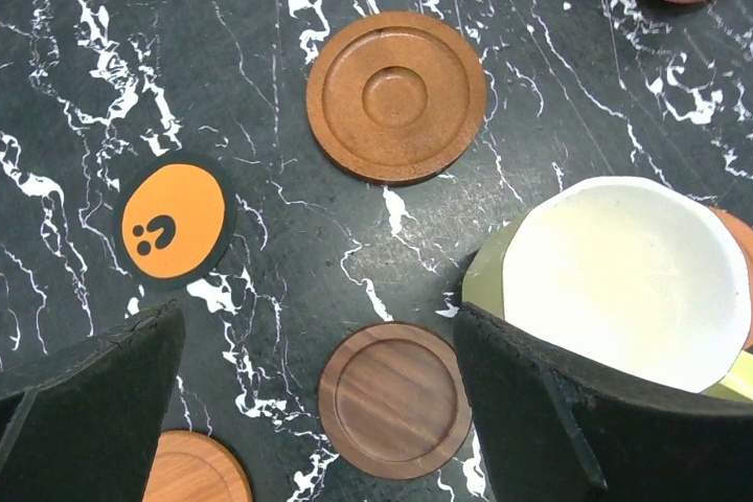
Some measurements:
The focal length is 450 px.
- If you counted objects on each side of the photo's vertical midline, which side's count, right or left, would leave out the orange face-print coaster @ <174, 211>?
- Right
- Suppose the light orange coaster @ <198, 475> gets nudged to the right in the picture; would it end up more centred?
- Yes
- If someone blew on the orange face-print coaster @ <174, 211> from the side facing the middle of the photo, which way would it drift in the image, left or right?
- Left
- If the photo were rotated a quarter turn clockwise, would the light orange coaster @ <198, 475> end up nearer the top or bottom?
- Top
